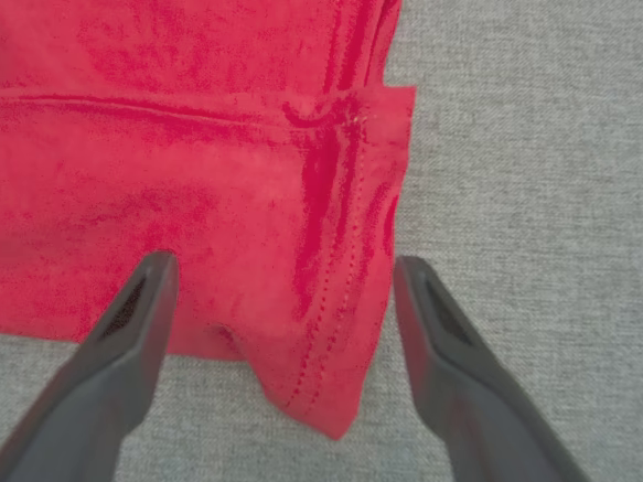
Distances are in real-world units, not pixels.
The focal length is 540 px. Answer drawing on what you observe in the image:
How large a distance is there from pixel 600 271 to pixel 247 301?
97mm

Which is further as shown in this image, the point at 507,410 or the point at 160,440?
the point at 160,440

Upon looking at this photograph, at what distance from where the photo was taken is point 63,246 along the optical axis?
0.142 m

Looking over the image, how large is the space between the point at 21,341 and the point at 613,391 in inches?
6.42

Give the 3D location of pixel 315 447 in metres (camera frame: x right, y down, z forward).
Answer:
(-0.002, 0.055, 0.146)

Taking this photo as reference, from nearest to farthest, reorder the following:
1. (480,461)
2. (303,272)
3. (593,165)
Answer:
(480,461) → (303,272) → (593,165)

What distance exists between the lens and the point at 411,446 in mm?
147

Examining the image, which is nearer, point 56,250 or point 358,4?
point 56,250

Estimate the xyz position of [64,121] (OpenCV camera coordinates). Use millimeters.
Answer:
(-73, -34, 145)

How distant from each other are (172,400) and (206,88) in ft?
0.301

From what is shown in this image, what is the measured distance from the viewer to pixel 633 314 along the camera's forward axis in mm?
154

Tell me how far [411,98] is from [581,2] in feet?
0.257

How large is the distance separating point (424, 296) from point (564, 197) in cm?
8.6

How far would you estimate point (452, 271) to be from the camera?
15.5cm

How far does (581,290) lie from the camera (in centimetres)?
15.5

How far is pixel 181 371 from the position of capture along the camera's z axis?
0.490ft

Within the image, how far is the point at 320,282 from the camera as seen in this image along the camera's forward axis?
0.135 m

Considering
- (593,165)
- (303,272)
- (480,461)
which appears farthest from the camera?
(593,165)

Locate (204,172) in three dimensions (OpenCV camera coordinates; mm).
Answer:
(-32, -18, 143)

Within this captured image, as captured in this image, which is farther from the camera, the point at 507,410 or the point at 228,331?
the point at 228,331

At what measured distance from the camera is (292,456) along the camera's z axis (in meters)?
0.146

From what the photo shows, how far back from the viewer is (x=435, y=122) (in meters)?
0.165
